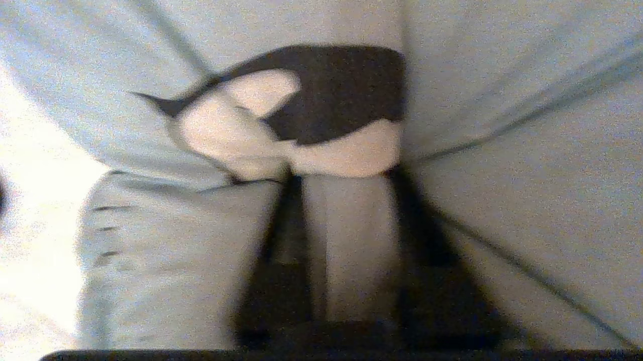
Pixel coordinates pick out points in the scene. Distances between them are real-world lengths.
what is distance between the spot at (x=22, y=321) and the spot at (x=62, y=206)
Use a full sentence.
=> The direct distance between the spot at (x=22, y=321) and the spot at (x=62, y=206) works out to 0.091 meters.
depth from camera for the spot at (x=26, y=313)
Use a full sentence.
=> Relative to the camera, the spot at (x=26, y=313) sits at a depth of 0.247 meters.
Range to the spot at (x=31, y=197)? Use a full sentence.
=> Seen from the camera, the spot at (x=31, y=197) lies at a depth of 0.251 meters.
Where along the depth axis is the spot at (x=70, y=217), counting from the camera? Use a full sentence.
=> The range from the camera to the spot at (x=70, y=217) is 0.250 meters.
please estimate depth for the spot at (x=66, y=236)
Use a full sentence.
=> Measured from the camera, the spot at (x=66, y=236) is 0.250 meters away.
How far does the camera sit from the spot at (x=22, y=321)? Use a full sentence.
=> From the lens, the spot at (x=22, y=321) is about 0.246 meters away.
